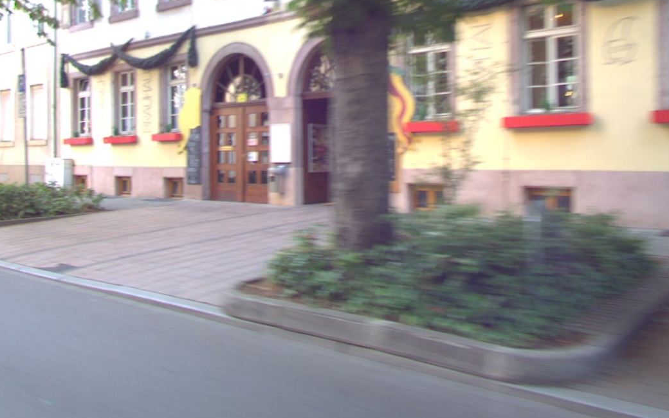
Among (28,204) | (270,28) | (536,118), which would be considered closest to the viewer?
(536,118)

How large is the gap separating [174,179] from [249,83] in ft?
11.6

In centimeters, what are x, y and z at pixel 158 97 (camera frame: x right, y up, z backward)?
(-490, 302, -1765)

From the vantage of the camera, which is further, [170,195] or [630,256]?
[170,195]

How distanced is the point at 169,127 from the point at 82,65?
5.05 m

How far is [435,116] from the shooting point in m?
8.73

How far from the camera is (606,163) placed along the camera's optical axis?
33.1 ft

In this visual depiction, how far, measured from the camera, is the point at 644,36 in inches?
375

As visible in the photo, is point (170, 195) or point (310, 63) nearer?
point (310, 63)

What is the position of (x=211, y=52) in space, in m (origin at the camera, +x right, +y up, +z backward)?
(-3.14, 3.88, -16.06)

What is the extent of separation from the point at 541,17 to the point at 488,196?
3.28 m

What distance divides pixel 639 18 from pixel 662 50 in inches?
23.5

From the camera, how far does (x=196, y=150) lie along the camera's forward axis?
54.4ft

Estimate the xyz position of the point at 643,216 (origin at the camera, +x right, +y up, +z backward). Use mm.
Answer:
(4688, -99, -9804)

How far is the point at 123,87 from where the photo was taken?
19161 mm

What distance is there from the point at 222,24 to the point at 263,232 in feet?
23.4

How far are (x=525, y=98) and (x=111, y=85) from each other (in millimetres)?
12968

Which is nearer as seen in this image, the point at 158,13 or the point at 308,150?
the point at 308,150

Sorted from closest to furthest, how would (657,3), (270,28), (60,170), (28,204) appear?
(657,3) → (28,204) → (270,28) → (60,170)

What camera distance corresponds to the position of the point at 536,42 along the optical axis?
37.0 ft

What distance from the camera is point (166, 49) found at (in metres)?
17.3

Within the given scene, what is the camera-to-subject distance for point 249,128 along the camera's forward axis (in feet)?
51.5

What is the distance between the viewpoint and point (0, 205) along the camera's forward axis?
13366mm
